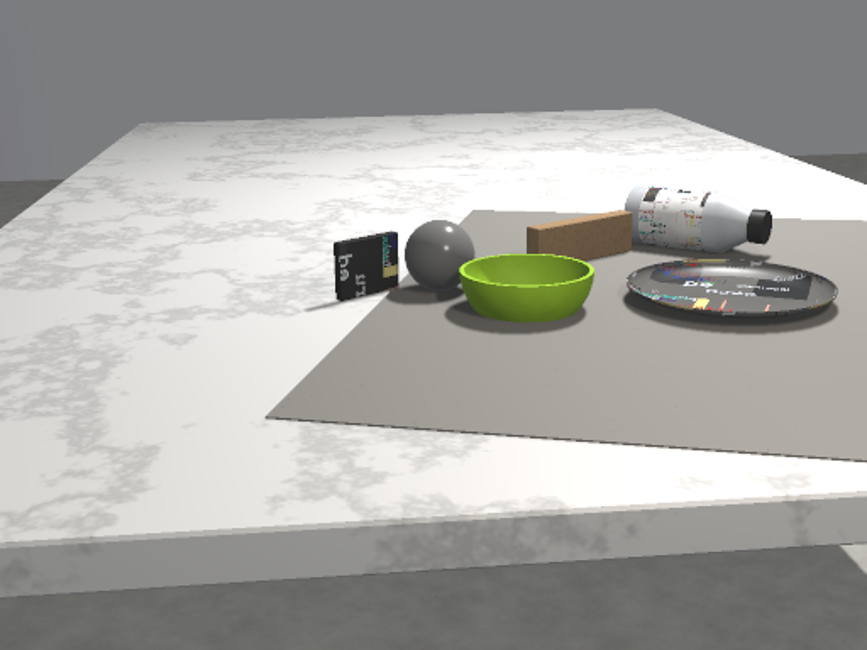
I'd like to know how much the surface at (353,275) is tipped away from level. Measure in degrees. 90°
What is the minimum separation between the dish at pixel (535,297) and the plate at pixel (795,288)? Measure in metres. 0.03 m
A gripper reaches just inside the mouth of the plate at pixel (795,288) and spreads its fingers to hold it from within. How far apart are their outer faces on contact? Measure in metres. 0.15 m
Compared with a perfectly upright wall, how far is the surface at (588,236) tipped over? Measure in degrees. 0°
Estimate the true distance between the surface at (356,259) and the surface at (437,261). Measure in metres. 0.06 m
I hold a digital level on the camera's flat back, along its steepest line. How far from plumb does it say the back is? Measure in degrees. 17°
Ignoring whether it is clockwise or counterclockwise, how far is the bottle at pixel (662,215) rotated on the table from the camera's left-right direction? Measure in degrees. 34°
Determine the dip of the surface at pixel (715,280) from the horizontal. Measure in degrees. 2°
